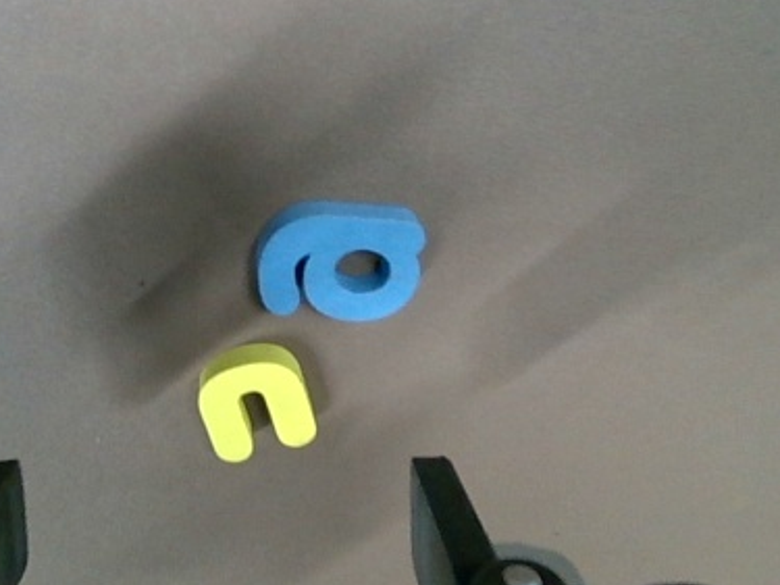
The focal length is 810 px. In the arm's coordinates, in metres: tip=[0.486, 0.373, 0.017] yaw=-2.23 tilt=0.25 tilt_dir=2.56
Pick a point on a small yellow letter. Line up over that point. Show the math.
Small yellow letter: at (263, 371)
Where the gripper would land: (219, 437)
Gap right in the image ≈ 0.010 m
Gap up in the image ≈ 0.017 m
Image right, in the arm's axes = (cos(yaw), sin(yaw)) = (cos(-2.23), sin(-2.23)) = (-0.612, -0.790)
Image up, in the arm's axes = (-sin(yaw), cos(yaw)) = (0.790, -0.612)
Move = gap right × image right + gap up × image up = 0.010 × (-0.612, -0.790) + 0.017 × (0.790, -0.612) = (0.007, -0.018) m
Goal = tip + move = (0.486, 0.373) + (0.007, -0.018) = (0.493, 0.355) m
Length of the move = √(0.007² + (-0.018)²) = 0.019 m
Lined up to begin with (within 0.02 m)? 0.019 < 0.02, so yes
